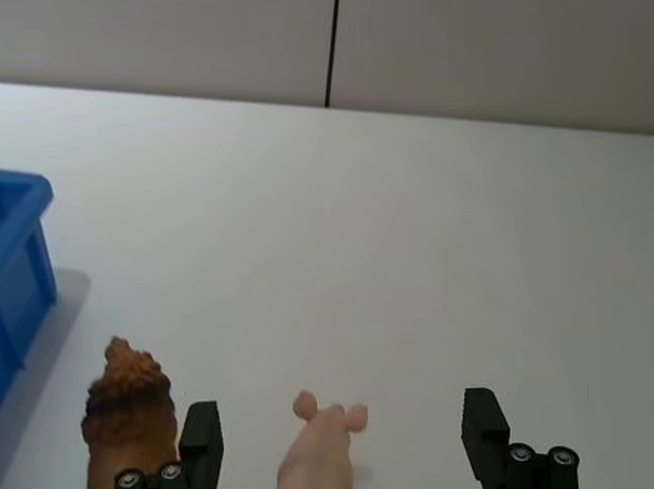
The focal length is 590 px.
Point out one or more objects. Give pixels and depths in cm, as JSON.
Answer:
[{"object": "pig", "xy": [315, 479], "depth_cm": 21.2}]

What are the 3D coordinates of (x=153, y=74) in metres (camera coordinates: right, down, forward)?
(-0.158, -0.155, 0.537)

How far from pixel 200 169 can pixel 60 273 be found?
5.49 inches

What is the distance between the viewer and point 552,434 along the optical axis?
29.2cm

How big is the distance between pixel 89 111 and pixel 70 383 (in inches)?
11.40

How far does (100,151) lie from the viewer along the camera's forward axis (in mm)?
453

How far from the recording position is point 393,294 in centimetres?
36.2

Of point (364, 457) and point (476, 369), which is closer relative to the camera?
point (364, 457)

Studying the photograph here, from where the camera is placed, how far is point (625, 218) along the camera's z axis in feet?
1.468

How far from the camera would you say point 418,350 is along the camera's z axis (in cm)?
32.9

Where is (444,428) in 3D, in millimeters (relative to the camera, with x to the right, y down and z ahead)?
(59, 93, 290)

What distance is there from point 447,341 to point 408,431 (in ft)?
0.225

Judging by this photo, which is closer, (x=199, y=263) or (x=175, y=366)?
(x=175, y=366)

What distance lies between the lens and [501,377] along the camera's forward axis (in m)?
0.319

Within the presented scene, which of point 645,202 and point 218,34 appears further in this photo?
point 218,34

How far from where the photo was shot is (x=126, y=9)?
0.501m

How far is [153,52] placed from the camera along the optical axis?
0.524 meters

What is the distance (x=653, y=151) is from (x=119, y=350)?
0.505 metres
